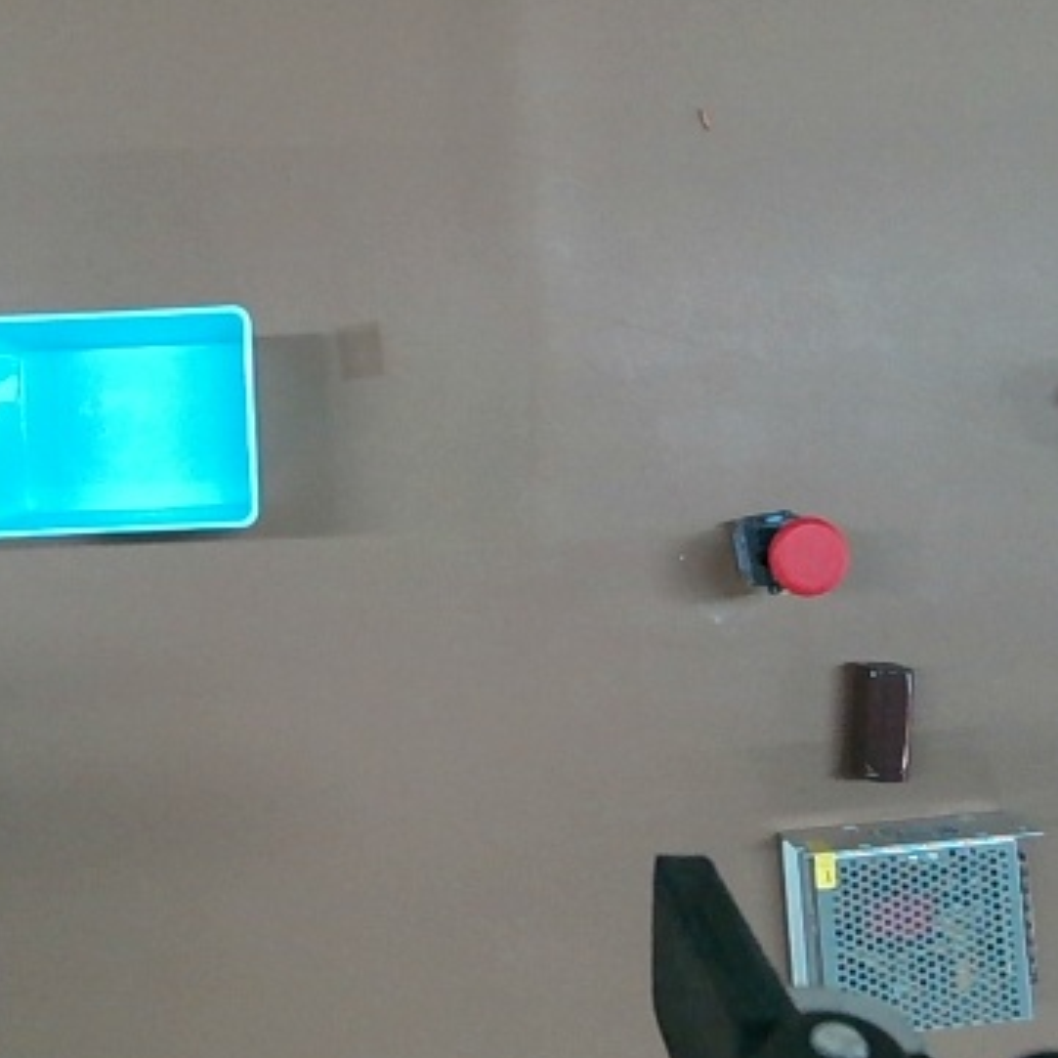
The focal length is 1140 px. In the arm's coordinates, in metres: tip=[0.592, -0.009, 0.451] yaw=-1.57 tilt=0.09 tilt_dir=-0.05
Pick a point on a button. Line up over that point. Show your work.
Button: at (801, 558)
Where the gripper would land: (375, 575)
Error right in the image ≈ 0.208 m
Error up in the image ≈ 0.013 m
Image right, in the arm's axes = (cos(yaw), sin(yaw)) = (cos(-1.57), sin(-1.57)) = (0.001, -1.000)
Image up, in the arm's axes = (-sin(yaw), cos(yaw)) = (1.000, 0.001)
Move = error right * image right + error up * image up = 0.208 * (0.001, -1.000) + 0.013 * (1.000, 0.001) = (0.013, -0.208) m
New position = tip + move = (0.592, -0.009) + (0.013, -0.208) = (0.605, -0.217) m
Distance to move = sqrt(0.013^2 + (-0.208)^2) = 0.208 m
Lined up already (within 0.02 m)? 0.208 >= 0.02, so no
